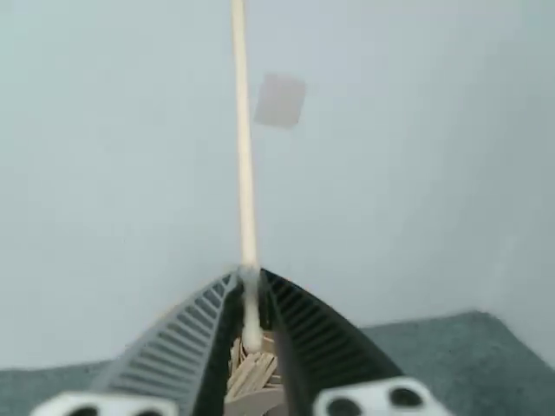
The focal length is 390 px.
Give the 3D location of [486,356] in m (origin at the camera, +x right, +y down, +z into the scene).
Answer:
(0.349, 0.247, 0.655)

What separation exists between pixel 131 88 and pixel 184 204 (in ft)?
0.479

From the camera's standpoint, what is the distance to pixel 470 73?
52.3 centimetres

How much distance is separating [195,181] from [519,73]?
18.48 inches

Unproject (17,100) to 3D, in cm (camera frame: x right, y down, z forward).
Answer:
(-25.0, -10.4, 37.8)

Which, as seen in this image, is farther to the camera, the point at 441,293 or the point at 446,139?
the point at 441,293

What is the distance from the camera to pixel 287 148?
0.493 meters

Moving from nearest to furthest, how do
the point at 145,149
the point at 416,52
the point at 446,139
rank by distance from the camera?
the point at 145,149, the point at 416,52, the point at 446,139

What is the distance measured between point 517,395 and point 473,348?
9.4cm

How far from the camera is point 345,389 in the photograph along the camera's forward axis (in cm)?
7.8

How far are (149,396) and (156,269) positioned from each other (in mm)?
456

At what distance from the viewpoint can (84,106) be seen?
1.315ft

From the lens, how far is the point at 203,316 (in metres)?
0.103

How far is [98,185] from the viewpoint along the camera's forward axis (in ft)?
1.442

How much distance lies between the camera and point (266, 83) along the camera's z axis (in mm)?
445

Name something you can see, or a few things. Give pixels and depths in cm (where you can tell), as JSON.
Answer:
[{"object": "wall", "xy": [416, 173], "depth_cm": 58.1}, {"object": "wooden chopstick", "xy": [244, 156]}]

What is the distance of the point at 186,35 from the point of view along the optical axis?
15.77 inches

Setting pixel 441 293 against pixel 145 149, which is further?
pixel 441 293
